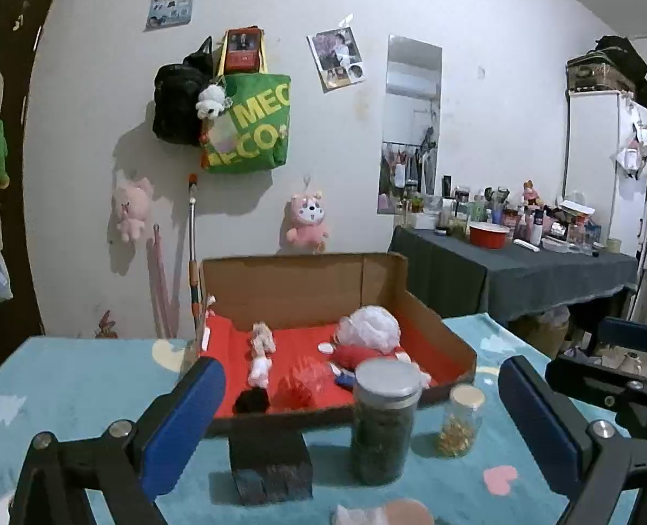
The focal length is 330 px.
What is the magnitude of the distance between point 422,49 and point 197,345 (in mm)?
1569

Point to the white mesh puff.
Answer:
(369, 327)

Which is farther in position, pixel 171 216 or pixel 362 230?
pixel 362 230

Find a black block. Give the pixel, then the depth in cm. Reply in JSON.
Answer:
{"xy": [270, 470], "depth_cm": 23.0}

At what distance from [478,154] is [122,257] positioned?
5.858 ft

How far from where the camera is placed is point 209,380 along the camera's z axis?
10.0cm

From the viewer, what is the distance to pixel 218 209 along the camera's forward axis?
1.329 meters

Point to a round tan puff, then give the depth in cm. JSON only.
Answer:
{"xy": [408, 522], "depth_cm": 21.7}

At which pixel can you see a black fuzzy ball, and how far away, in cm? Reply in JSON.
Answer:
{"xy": [251, 400], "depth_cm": 35.6}

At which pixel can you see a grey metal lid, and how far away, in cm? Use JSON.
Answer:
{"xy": [387, 377], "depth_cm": 26.1}

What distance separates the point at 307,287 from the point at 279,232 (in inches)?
34.26

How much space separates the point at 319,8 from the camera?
1158mm

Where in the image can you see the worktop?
(74, 392)

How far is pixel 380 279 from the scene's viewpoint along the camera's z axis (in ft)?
1.985

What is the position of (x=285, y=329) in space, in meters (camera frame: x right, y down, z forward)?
(-0.070, 0.120, 0.589)

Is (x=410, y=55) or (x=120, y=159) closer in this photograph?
(x=120, y=159)

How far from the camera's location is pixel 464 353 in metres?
0.409

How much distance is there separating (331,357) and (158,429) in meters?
0.447

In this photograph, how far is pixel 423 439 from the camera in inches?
13.03

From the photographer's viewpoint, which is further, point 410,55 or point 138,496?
point 410,55

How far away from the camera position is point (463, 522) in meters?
0.214

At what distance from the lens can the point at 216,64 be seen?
1.101m

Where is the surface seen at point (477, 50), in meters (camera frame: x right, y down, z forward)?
(0.781, -1.137, 1.351)
